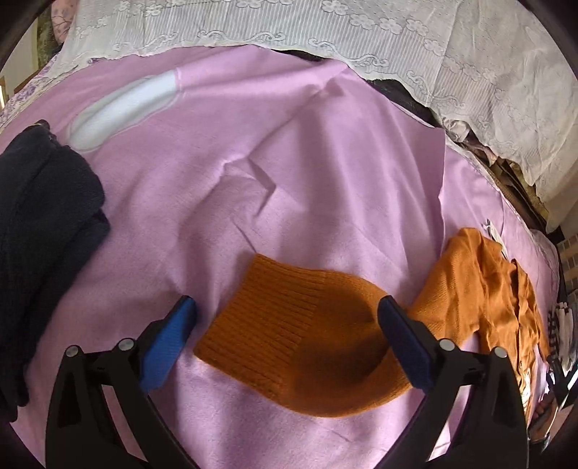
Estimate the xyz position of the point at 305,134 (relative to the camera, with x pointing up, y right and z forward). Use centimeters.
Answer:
(10.0, 1.8, 19.9)

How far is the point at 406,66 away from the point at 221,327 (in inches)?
22.10

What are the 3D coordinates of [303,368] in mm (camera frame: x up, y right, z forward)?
(-64, 8, 94)

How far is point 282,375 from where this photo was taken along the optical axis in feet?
0.297

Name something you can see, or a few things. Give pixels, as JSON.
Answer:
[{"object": "white lace cloth", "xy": [325, 25]}, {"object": "folded dark navy garment", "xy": [39, 231]}, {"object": "orange cardigan", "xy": [498, 288]}]

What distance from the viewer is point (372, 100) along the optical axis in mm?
313

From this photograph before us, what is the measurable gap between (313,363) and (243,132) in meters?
0.187

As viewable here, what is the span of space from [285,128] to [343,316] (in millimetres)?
178

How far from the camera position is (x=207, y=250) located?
0.119m

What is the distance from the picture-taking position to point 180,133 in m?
0.162

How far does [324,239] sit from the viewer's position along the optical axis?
0.463ft

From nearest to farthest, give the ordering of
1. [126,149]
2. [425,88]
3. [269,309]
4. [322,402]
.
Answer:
[322,402], [269,309], [126,149], [425,88]

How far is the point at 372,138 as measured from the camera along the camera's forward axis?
0.828 ft

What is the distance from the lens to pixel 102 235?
0.101 meters

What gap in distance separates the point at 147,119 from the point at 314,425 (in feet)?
0.876

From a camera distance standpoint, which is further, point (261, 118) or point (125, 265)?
point (261, 118)

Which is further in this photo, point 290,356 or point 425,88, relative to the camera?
point 425,88

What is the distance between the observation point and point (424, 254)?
0.610ft
